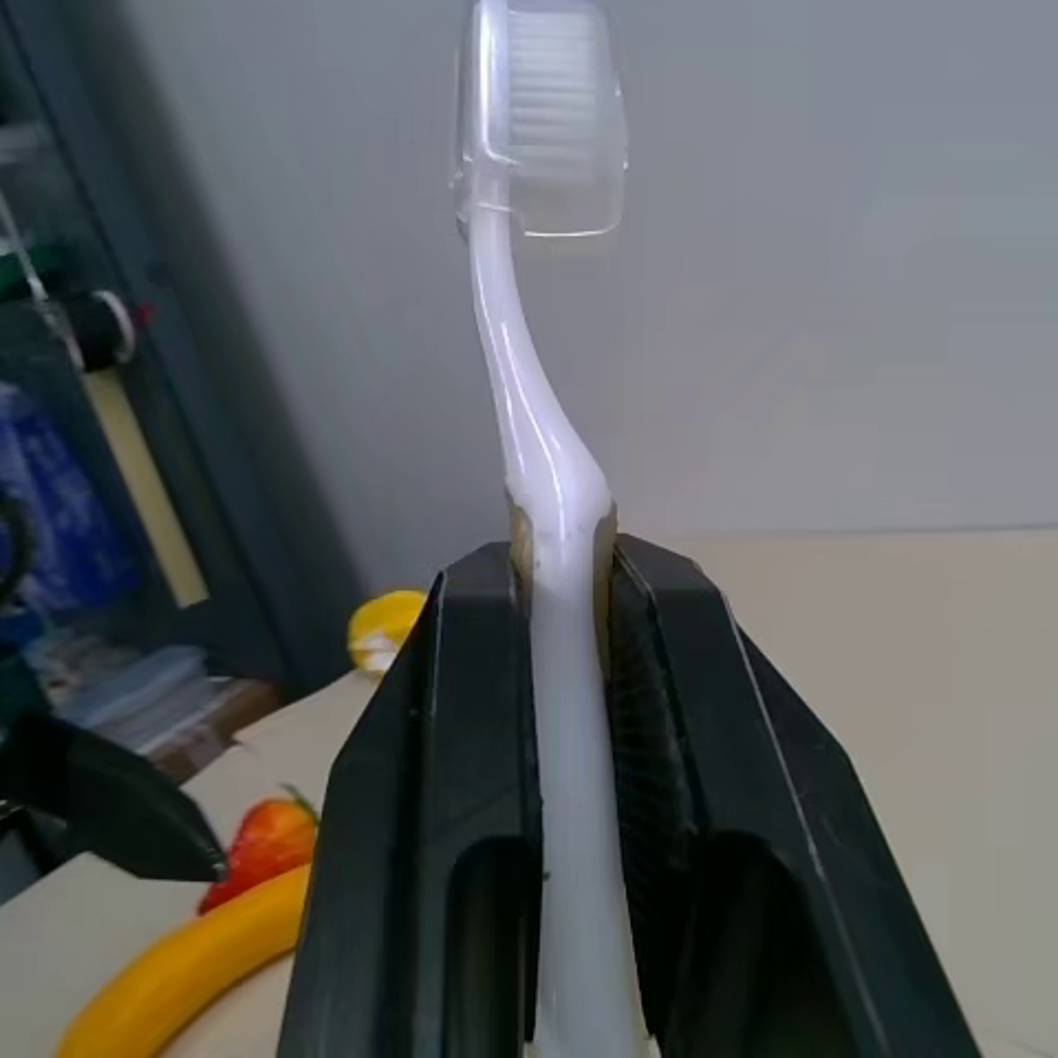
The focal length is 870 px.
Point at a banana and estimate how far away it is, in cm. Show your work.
Pixel: (223, 946)
Edge pixels: (164, 936), (213, 999)
Size in the image = √((213 - 164)² + (999 - 936)²) = 80 px
Physical size ≈ 3.5 cm
Depth = focal length · physical size / size in the image = 870 · 3.5 / 80 = 38.1 cm
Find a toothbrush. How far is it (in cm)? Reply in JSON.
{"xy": [541, 104], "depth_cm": 13.4}
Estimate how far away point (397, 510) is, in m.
0.933
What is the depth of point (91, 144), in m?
0.912
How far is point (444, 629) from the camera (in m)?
0.072
